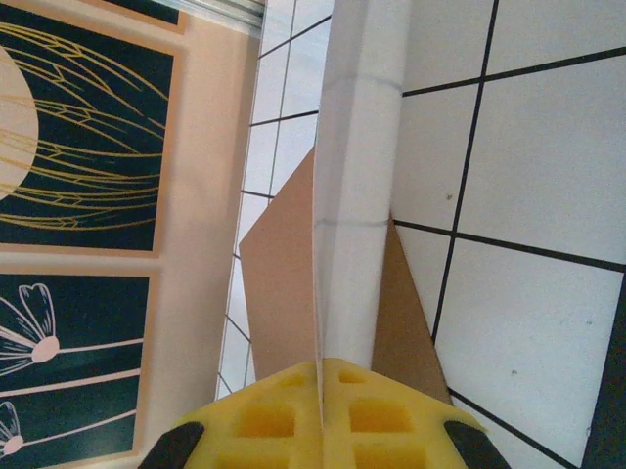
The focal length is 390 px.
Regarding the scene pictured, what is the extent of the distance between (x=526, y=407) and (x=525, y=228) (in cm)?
9.7

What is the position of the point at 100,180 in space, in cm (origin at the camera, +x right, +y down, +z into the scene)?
(-31.3, -8.6, 56.5)

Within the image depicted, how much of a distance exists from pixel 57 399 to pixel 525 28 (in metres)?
0.73

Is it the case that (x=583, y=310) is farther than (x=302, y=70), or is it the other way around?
(x=302, y=70)

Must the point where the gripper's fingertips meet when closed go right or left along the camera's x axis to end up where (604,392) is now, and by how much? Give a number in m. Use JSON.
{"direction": "right", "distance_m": 0.132}

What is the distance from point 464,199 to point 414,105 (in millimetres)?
90

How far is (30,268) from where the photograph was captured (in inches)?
21.29

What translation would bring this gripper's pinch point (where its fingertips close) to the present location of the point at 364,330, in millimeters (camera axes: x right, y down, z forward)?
(21, 7, 81)

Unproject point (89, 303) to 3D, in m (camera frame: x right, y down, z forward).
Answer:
(-0.340, 0.099, 0.584)

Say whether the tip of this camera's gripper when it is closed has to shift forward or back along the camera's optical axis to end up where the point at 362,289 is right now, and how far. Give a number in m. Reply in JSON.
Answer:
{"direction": "forward", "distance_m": 0.079}

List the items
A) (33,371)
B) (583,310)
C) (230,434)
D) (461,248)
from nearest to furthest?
1. (230,434)
2. (583,310)
3. (461,248)
4. (33,371)

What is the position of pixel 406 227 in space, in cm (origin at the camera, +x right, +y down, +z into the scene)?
(7.1, -0.9, 29.2)

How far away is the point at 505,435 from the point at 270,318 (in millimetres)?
309

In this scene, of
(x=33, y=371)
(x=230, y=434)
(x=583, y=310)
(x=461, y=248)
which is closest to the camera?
(x=230, y=434)

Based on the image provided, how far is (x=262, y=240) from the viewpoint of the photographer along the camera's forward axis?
1.687ft

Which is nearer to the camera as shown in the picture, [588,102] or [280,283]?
[588,102]

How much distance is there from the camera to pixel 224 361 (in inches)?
24.09

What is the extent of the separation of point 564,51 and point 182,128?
21.05 inches

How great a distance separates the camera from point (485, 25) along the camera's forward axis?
0.798 feet

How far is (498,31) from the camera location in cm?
23.5

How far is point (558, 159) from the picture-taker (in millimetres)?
200

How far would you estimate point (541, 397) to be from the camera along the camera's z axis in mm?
199

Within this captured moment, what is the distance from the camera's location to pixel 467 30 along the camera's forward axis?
10.03 inches

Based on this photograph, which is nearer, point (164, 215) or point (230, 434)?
point (230, 434)

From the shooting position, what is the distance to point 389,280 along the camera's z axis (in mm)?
301

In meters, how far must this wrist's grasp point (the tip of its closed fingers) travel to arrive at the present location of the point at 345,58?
0.14

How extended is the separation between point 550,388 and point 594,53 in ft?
0.56
